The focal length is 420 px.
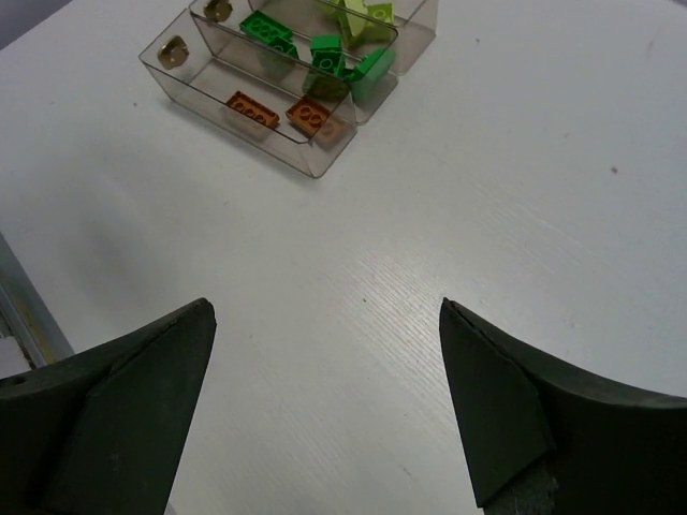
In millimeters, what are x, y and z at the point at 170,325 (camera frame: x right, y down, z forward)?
(-48, 17, 116)

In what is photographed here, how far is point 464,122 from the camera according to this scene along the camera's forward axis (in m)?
0.430

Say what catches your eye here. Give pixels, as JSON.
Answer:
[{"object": "clear containers", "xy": [203, 81]}]

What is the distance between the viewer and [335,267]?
39.1 centimetres

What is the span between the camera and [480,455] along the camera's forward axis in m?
0.108

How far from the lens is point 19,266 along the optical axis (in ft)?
1.463

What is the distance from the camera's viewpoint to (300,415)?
1.142 ft

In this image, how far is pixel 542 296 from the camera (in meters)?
0.356

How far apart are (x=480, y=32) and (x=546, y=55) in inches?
3.06

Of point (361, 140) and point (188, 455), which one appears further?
point (361, 140)

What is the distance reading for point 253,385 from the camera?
0.362 metres

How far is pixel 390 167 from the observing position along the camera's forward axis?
1.388 feet

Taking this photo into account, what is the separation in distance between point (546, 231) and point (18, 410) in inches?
15.49

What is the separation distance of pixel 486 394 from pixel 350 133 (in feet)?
1.209

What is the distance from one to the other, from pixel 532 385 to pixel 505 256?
0.314 m

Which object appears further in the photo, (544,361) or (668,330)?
(668,330)

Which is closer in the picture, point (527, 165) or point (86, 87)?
point (527, 165)

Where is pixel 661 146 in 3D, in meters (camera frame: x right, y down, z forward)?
(0.298, -0.110, 0.390)
